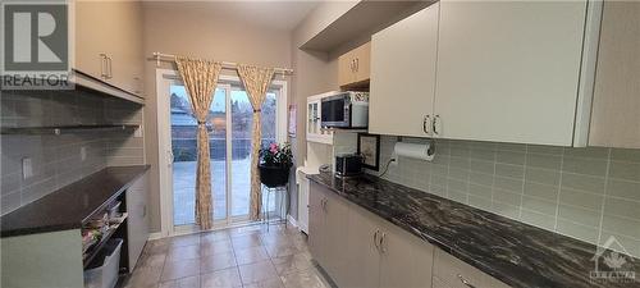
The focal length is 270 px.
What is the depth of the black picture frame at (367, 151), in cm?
252.7
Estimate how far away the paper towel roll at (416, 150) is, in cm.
190.8
